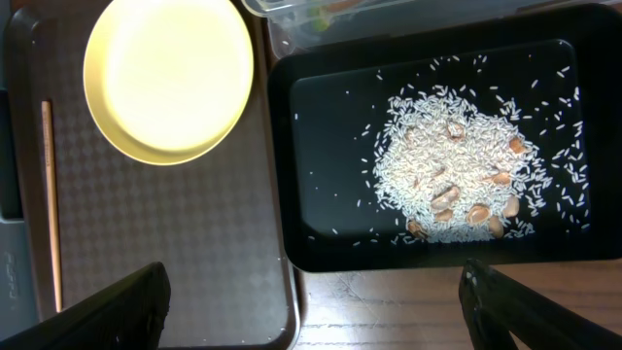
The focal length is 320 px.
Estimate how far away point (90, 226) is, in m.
0.35
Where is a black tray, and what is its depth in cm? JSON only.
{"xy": [577, 28], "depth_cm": 24.5}
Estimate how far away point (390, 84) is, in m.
0.29
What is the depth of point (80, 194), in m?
0.35
